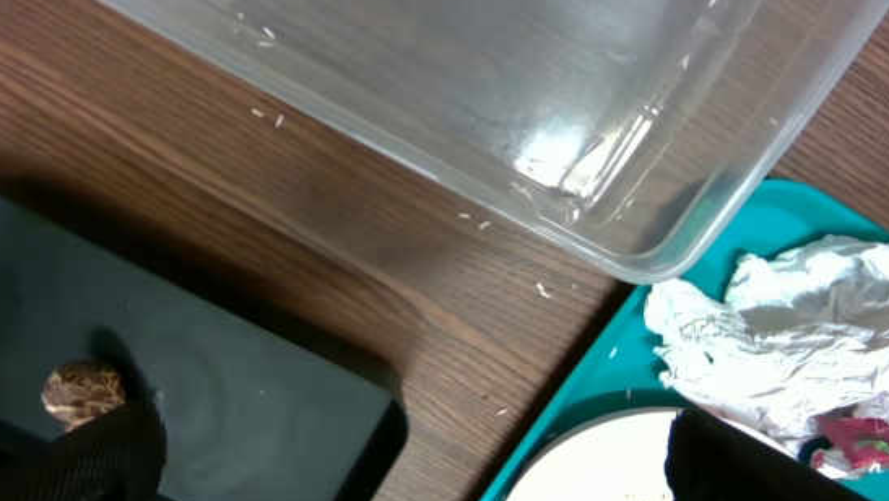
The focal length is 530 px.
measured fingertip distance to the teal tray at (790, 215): 10.2 inches
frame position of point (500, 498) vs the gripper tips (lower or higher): lower
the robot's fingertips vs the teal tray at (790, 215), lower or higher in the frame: lower
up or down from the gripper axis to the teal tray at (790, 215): down
